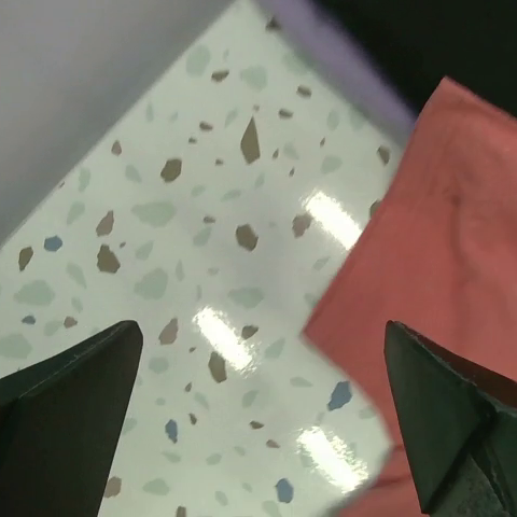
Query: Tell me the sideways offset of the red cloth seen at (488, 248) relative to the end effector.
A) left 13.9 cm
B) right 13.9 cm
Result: B) right 13.9 cm
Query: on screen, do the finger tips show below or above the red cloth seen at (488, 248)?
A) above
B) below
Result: B) below
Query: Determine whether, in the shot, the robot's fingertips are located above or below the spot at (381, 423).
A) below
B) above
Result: B) above
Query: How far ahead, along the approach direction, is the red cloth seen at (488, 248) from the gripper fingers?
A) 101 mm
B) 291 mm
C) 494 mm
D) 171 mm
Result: A) 101 mm
